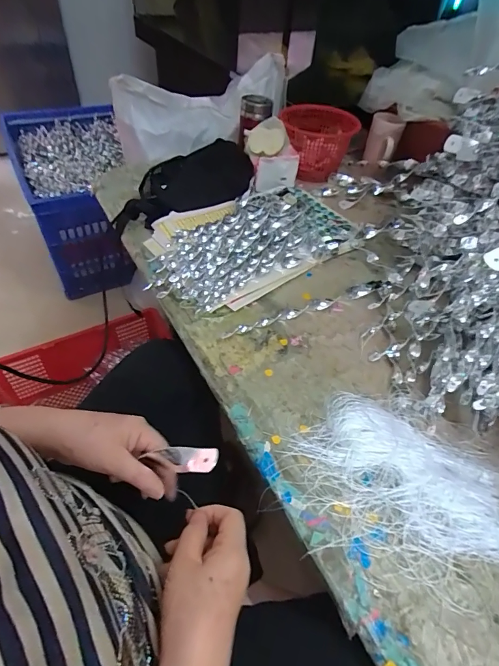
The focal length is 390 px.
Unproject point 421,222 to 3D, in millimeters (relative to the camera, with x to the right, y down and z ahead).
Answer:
(301, -193, 675)

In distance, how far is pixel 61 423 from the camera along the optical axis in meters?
0.35

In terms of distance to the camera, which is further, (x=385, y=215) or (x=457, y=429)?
(x=385, y=215)

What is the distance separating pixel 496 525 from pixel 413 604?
128 millimetres

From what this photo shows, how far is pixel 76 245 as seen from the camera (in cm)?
136.9

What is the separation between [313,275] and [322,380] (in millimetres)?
227

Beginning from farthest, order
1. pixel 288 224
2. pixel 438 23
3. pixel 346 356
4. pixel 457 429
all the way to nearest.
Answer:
pixel 438 23 → pixel 288 224 → pixel 346 356 → pixel 457 429

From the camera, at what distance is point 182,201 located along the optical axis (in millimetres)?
766

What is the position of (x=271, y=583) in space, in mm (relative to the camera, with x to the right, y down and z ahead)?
(28, 312, 479)

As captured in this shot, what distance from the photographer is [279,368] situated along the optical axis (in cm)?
53.6

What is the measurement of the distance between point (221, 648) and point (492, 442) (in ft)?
1.34

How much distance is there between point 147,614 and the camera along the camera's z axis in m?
0.29

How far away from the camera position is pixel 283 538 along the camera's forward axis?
20.68 inches

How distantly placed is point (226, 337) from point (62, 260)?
1113 mm

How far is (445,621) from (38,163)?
1.75 meters

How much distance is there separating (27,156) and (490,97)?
158.4cm

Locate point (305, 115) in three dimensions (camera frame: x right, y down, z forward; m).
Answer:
(0.138, -0.537, 0.952)

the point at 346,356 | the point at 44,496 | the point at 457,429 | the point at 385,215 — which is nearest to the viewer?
the point at 44,496

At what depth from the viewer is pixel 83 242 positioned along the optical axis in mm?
1361

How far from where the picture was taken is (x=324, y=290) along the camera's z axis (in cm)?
65.4

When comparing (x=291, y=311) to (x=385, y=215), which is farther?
(x=385, y=215)

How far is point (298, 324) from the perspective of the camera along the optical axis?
59.7 centimetres

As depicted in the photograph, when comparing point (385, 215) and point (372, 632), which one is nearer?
point (372, 632)
